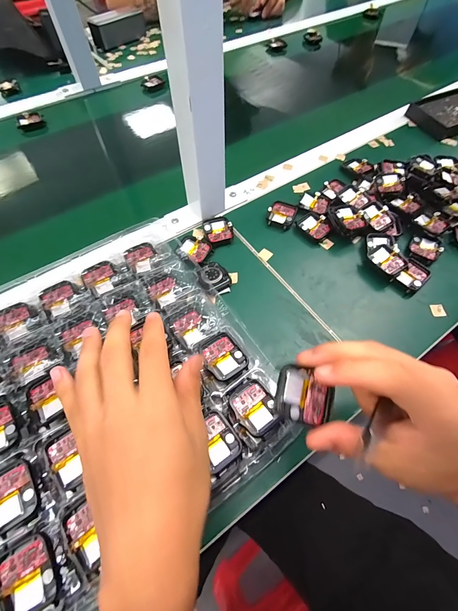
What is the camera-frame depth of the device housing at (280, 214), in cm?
40.5
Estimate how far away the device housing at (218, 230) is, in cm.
38.8
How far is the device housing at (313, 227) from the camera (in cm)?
39.5
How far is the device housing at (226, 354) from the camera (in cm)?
27.8
